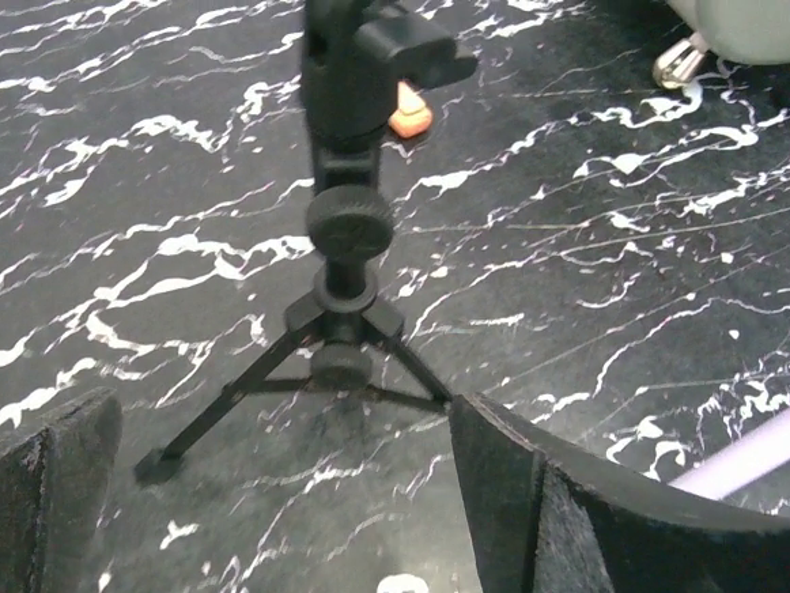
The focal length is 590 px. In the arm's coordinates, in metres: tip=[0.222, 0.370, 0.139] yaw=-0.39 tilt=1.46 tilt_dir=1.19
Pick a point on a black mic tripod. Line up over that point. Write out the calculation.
Black mic tripod: pixel (374, 46)
Going straight down, the gripper lands at: (311, 531)
Offset right in the picture ≈ 0.024 m
Offset up in the picture ≈ 0.041 m
Picture right, in the arm's axes = (cos(yaw), sin(yaw)) = (cos(-0.39), sin(-0.39)) = (0.925, -0.380)
Picture up, in the arm's axes = (-sin(yaw), cos(yaw)) = (0.380, 0.925)
Move = offset right * picture right + offset up * picture up = 0.024 * (0.925, -0.380) + 0.041 * (0.380, 0.925) = (0.038, 0.029) m
New position = tip + move = (0.222, 0.370) + (0.038, 0.029) = (0.260, 0.399) m
Distance to move = sqrt(0.038^2 + 0.029^2) = 0.048 m
Lined up before the move (within 0.02 m)? 0.048 >= 0.02, so no
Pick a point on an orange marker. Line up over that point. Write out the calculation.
Orange marker: pixel (411, 121)
Going straight down, the gripper lands at: (311, 531)
Offset right in the picture ≈ 0.065 m
Offset up in the picture ≈ 0.239 m
Picture right, in the arm's axes = (cos(yaw), sin(yaw)) = (cos(-0.39), sin(-0.39)) = (0.925, -0.380)
Picture up, in the arm's axes = (-sin(yaw), cos(yaw)) = (0.380, 0.925)
Move = offset right * picture right + offset up * picture up = 0.065 * (0.925, -0.380) + 0.239 * (0.380, 0.925) = (0.151, 0.196) m
New position = tip + move = (0.222, 0.370) + (0.151, 0.196) = (0.373, 0.566) m
Distance to move = sqrt(0.151^2 + 0.196^2) = 0.247 m
Lined up before the move (within 0.02 m)? 0.247 >= 0.02, so no
